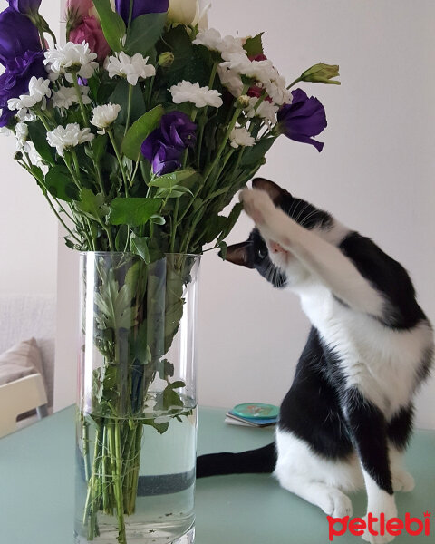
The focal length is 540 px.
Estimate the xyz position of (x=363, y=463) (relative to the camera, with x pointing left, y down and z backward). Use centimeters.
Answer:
(-19, 25, -70)

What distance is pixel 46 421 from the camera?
1.05 m

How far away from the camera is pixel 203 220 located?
1.83ft

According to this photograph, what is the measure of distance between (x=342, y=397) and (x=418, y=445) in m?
0.35

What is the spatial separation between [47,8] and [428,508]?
1.66 m

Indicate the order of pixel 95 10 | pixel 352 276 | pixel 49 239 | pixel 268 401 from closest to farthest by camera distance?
pixel 95 10 → pixel 352 276 → pixel 268 401 → pixel 49 239

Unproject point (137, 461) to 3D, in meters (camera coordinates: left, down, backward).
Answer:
(0.08, 0.19, -0.54)

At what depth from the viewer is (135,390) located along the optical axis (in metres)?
0.53

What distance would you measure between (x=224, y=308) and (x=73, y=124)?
2.73 feet

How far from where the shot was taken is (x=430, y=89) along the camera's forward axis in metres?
1.09

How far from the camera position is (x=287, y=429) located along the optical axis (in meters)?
0.82

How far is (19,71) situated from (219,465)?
60 cm

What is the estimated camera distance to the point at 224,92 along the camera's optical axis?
530 mm

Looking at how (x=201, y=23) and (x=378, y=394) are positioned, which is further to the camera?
(x=378, y=394)

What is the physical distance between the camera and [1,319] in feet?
6.30

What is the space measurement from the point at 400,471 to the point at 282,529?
23 cm

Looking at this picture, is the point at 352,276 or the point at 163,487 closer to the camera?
the point at 163,487

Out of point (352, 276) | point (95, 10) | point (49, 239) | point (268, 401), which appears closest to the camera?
point (95, 10)

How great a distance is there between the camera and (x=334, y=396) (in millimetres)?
786

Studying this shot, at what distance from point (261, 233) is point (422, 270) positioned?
1.74 ft

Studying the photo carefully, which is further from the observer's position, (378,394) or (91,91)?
(378,394)

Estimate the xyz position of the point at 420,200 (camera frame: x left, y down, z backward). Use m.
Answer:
(-0.42, -0.15, -1.11)

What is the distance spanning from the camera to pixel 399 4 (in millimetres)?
1104
